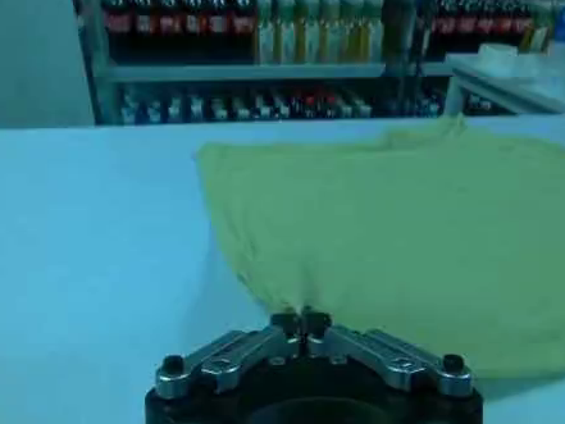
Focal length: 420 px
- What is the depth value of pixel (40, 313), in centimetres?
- Looks like 26.7 centimetres.
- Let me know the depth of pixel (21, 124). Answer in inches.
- About 70.2 inches.
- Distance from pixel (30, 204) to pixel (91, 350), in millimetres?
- I get 220 millimetres.
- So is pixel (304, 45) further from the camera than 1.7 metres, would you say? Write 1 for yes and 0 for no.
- 0
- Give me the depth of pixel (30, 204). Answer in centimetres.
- 39.4 centimetres or so.
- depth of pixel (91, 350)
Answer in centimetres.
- Approximately 23.9 centimetres.
